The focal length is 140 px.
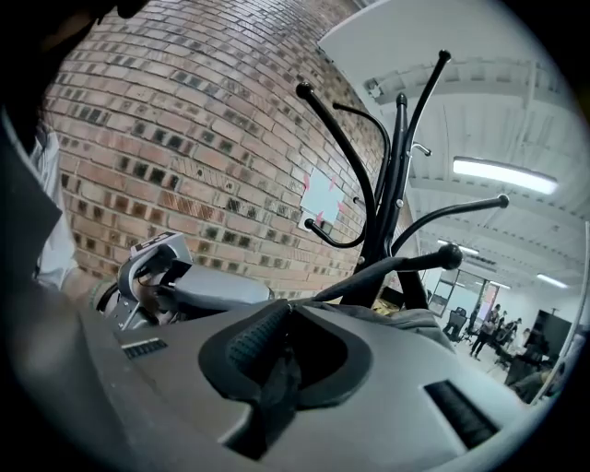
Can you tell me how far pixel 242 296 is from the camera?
0.300 feet

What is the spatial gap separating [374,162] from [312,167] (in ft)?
2.424

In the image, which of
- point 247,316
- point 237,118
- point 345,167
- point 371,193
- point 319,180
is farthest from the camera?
point 345,167

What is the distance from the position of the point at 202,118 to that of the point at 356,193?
968mm

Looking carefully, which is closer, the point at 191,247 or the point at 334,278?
the point at 191,247

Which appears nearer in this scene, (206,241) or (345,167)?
(206,241)

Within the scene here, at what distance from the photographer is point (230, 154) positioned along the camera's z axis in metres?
0.444

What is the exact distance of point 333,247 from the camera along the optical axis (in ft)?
2.967

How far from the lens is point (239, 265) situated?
22.32 inches

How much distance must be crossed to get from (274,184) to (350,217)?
2.053ft

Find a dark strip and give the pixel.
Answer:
(276, 388)

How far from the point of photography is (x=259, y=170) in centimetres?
52.1

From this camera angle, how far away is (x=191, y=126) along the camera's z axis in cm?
34.0

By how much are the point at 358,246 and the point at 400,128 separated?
1.040m

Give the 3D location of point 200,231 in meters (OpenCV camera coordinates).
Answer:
(-0.332, -0.004, 0.452)

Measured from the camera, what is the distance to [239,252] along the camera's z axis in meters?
0.555

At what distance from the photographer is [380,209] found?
19.3 centimetres

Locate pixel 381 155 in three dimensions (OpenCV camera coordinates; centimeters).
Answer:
(82.1, -71.6, 105.0)
